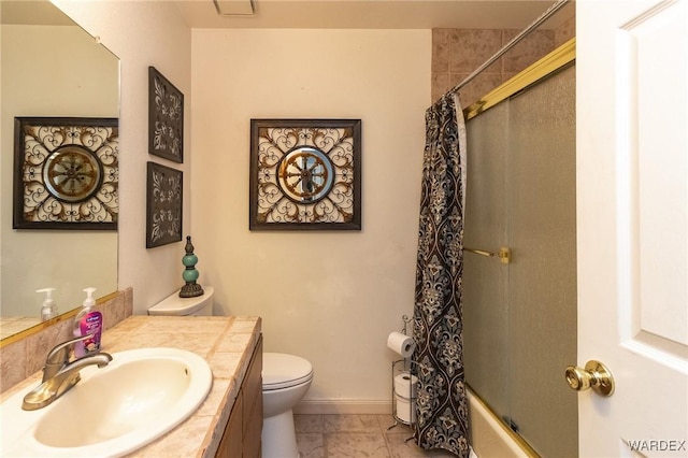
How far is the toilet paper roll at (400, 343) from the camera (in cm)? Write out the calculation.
Edges: (386, 344), (413, 344)
Physical size ≈ 15.4 cm
Apparent size = 413 - 386 = 27 px
Focal length ≈ 310 px
Depth = focal length * physical size / apparent size = 310 * 15.4 / 27 = 176.8 cm
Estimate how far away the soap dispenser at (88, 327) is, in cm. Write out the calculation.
Edges: (88, 287), (88, 354)
Physical size ≈ 19.9 cm
Apparent size = 354 - 287 = 67 px
Depth = focal length * physical size / apparent size = 310 * 19.9 / 67 = 92.1 cm
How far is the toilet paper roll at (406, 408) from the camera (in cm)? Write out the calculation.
Edges: (405, 398), (405, 424)
Physical size ≈ 14.7 cm
Apparent size = 424 - 398 = 26 px
Depth = focal length * physical size / apparent size = 310 * 14.7 / 26 = 175.3 cm
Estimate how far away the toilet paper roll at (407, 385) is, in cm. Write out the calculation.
Edges: (405, 372), (405, 398)
Physical size ≈ 14.9 cm
Apparent size = 398 - 372 = 26 px
Depth = focal length * physical size / apparent size = 310 * 14.9 / 26 = 177.7 cm
